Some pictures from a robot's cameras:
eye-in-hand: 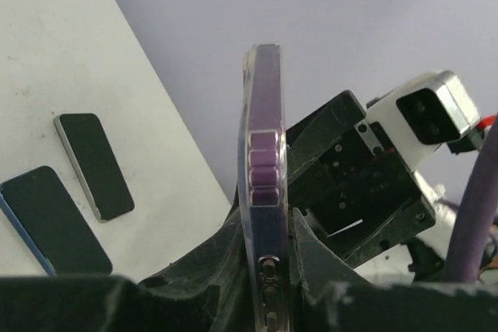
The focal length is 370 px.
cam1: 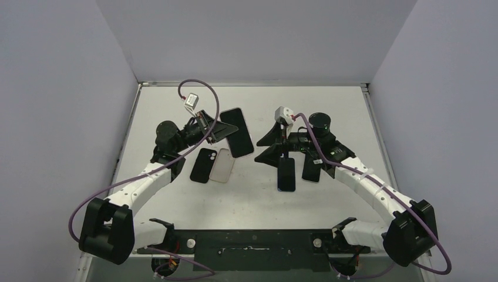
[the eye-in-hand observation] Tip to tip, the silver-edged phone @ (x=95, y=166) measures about 5.7 inches.
